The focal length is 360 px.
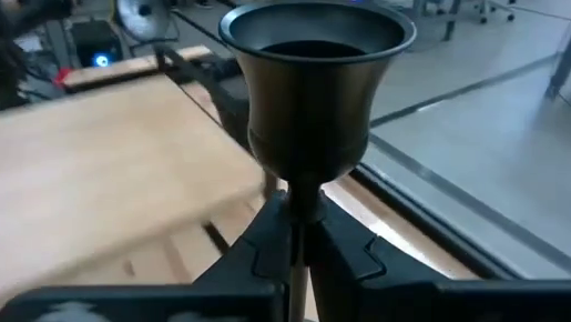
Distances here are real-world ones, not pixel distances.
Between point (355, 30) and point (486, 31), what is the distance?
448.5 cm

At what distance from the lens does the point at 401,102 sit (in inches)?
98.71

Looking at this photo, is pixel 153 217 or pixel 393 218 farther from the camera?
pixel 393 218

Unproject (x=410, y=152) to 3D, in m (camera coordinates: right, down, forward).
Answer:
(0.695, -0.047, 2.039)

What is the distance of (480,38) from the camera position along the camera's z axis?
366.4 centimetres

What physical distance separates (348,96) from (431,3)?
161.45 inches

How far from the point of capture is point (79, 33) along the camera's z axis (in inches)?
80.44

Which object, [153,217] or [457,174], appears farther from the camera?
[457,174]

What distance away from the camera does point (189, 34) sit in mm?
3532

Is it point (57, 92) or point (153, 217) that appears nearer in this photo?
point (153, 217)

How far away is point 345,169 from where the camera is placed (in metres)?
0.089

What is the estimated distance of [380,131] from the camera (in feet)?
7.214

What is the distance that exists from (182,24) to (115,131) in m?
3.920

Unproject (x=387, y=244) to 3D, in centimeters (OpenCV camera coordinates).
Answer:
(2.1, 1.7, 7.4)

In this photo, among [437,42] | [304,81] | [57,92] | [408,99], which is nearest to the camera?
[304,81]

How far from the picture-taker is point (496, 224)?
1632mm

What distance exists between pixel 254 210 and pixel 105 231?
230 mm

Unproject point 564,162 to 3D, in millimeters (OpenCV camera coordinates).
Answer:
(1520, 9, 2014)

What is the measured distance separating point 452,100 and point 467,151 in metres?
0.640

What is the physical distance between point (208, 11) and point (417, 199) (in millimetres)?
4350

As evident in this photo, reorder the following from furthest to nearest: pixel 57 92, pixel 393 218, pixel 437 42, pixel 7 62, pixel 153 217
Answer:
1. pixel 437 42
2. pixel 57 92
3. pixel 7 62
4. pixel 393 218
5. pixel 153 217

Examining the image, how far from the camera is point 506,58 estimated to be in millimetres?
3235

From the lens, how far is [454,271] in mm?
355
